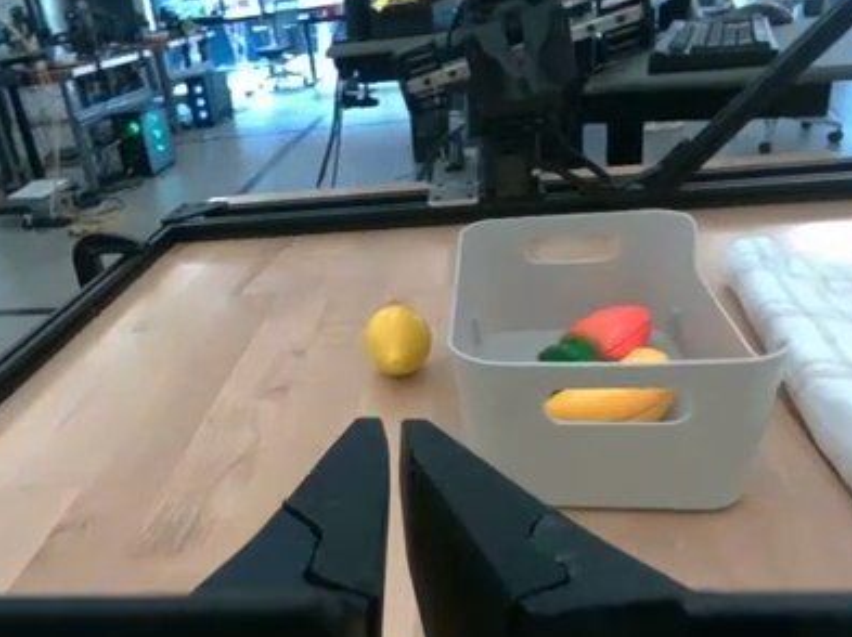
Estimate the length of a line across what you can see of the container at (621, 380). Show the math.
True span ≈ 12.8 cm
Opposite edges: (454, 360), (783, 360)
Span in the image = 783 − 454 = 329 px
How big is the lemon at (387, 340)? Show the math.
True span ≈ 4.1 cm
Opposite edges: (365, 340), (430, 340)
Span in the image = 430 − 365 = 65 px
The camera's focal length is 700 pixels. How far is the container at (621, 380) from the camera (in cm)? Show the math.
Distance from the camera = focal length × true span / span in the image = 700 × 12.8 / 329 = 27.2 cm
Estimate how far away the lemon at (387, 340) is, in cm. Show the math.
Distance from the camera = focal length × true span / span in the image = 700 × 4.1 / 65 = 44.2 cm
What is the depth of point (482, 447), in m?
0.318
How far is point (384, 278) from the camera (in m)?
0.610
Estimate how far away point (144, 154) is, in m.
4.868
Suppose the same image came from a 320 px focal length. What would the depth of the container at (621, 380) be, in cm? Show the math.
Distance from the camera = focal length × true span / span in the image = 320 × 12.8 / 329 = 12.4 cm
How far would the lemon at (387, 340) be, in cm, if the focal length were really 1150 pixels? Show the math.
Distance from the camera = focal length × true span / span in the image = 1150 × 4.1 / 65 = 72.5 cm
